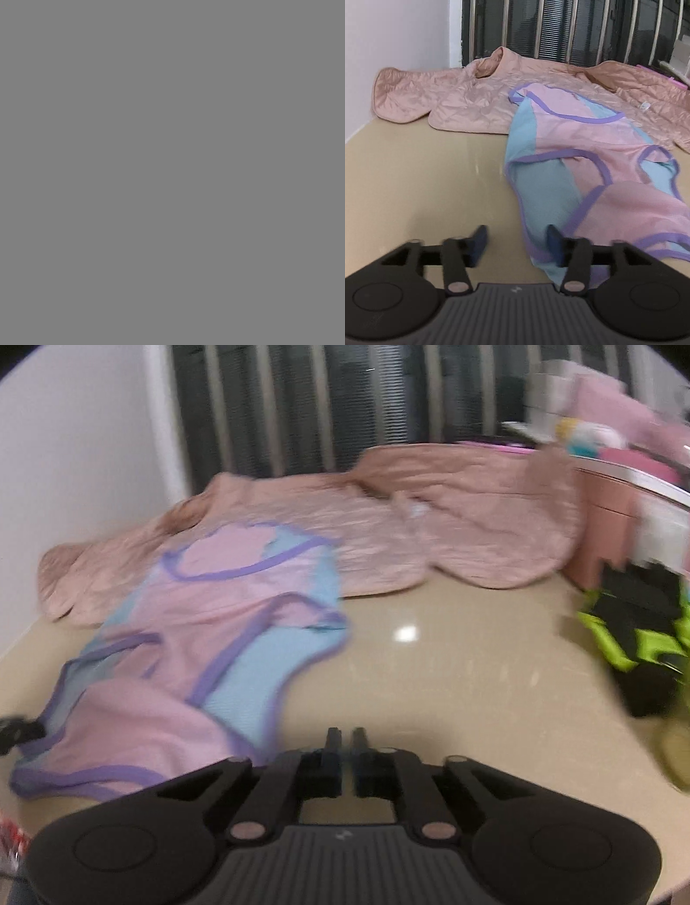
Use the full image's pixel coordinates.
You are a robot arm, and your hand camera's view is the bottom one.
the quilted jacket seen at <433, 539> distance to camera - 39.3 centimetres.
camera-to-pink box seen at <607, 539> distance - 24.0 centimetres.
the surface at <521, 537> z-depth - 35.1 centimetres.
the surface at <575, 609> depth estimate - 26.1 centimetres.
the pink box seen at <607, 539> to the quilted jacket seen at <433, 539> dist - 21.6 centimetres.
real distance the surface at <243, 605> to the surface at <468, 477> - 43.2 centimetres.
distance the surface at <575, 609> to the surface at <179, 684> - 35.9 centimetres.
